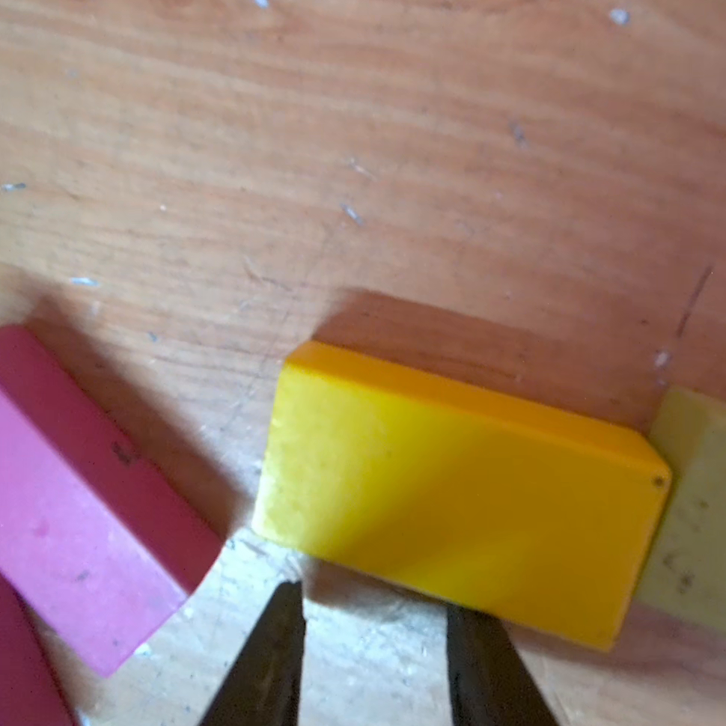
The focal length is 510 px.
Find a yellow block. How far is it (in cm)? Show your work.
Position in the image: (490, 498)
Edge pixels: (270, 429), (647, 550)
Span in the image = sqrt((647 - 270)^2 + (550 - 429)^2) = 396 px
Real span ≈ 6.0 cm
Distance from the camera = focal length * real span / span in the image = 510 * 6.0 / 396 = 7.7 cm
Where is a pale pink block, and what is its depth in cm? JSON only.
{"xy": [1, 439], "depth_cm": 9.2}
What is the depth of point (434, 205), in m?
0.088
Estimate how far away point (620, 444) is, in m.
0.080
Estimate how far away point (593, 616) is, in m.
0.079
